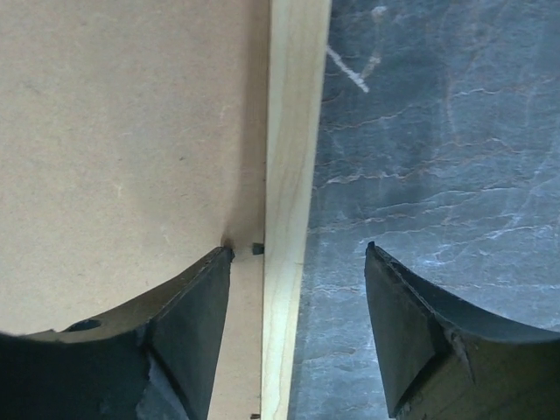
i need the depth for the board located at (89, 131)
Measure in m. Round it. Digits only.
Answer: 0.13
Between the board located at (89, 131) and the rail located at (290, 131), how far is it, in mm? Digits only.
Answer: 67
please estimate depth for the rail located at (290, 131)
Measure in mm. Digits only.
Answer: 119
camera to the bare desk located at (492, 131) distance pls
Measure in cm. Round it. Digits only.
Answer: 13
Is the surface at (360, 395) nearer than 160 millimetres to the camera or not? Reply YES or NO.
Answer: NO
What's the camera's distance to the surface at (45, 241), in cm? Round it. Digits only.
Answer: 16
